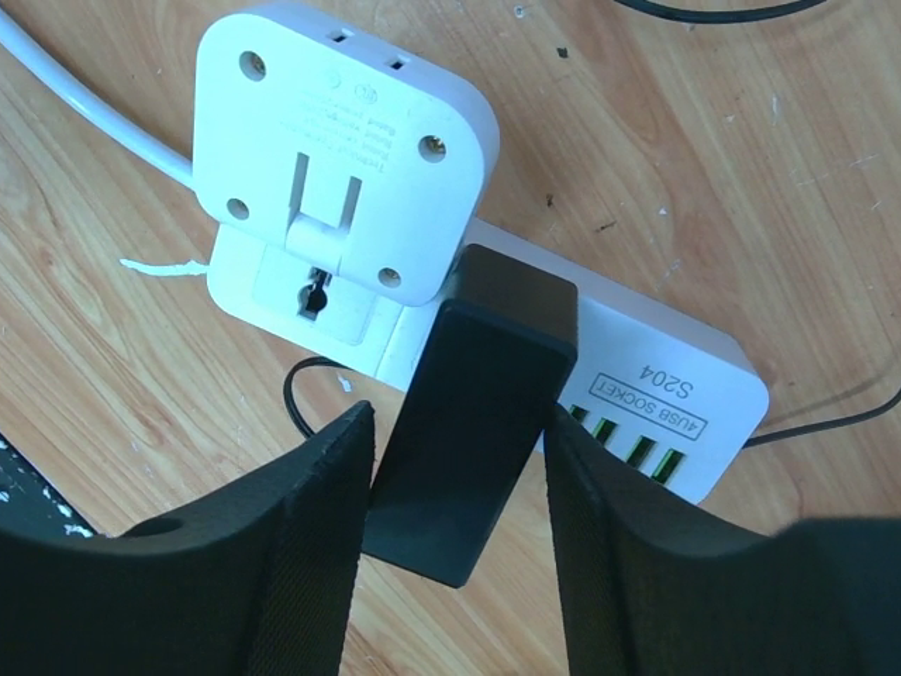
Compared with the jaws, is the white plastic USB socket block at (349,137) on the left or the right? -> left
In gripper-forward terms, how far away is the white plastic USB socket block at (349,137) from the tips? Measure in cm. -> 3.1
